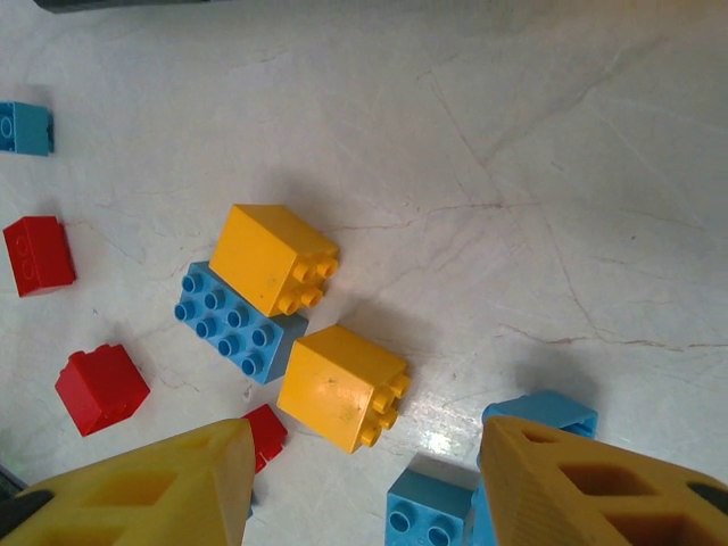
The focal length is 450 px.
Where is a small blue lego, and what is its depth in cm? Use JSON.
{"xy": [428, 509], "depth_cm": 17.1}
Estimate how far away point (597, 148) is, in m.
0.15
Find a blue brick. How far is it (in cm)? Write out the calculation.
Location: (26, 124)
Endpoints: (26, 105), (26, 154)
Size in the image = 154 - 105 = 49 px
True size ≈ 3.0 cm
Depth = focal length · true size / size in the image = 450 · 3.0 / 49 = 27.6 cm
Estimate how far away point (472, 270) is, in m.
0.17
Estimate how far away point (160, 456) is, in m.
0.07
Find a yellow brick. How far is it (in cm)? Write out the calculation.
Location: (271, 256)
Endpoints: (225, 224), (322, 296)
Size in the image = √((322 - 225)² + (296 - 224)²) = 121 px
True size ≈ 5.1 cm
Depth = focal length · true size / size in the image = 450 · 5.1 / 121 = 19.0 cm
